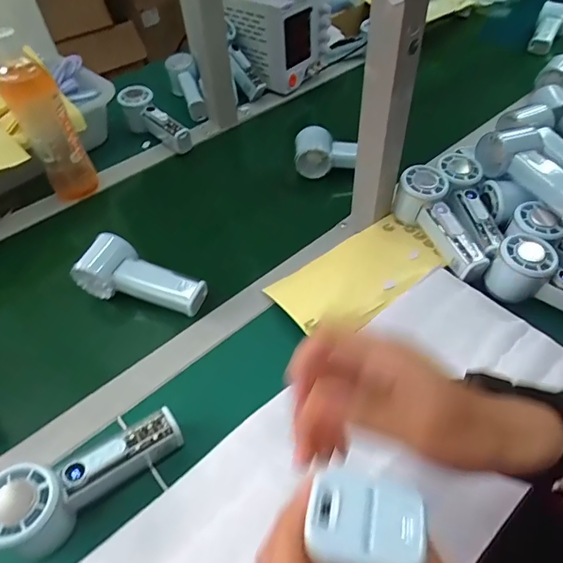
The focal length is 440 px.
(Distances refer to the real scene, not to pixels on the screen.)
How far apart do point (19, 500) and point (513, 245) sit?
51.0 cm

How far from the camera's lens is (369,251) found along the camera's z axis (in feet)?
1.78

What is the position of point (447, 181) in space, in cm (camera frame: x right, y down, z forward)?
(20.6, -12.4, 54.4)

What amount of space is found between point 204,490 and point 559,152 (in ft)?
2.05

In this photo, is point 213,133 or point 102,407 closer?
point 102,407

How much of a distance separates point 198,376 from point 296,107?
0.57 metres

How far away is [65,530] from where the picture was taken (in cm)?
35.5

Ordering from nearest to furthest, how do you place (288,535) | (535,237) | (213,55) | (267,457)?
(288,535) < (267,457) < (535,237) < (213,55)

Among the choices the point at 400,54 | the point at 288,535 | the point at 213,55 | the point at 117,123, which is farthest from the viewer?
the point at 117,123

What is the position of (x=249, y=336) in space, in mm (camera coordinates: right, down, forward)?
(-36, 62, 499)

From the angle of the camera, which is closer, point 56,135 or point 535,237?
point 535,237

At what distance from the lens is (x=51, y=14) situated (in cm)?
197.8

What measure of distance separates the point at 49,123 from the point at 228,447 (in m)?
0.45

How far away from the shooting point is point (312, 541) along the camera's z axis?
0.485 ft

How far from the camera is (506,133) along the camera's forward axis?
555 millimetres

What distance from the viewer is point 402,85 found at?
0.48 m

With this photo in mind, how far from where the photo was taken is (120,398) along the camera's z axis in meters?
0.44

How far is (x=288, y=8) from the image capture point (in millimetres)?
698

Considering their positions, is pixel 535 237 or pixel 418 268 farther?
pixel 418 268

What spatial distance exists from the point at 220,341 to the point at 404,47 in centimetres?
35.1

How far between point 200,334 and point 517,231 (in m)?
0.37

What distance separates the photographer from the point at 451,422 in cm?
21.4

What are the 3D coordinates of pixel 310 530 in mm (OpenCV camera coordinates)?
(10, 85, 149)
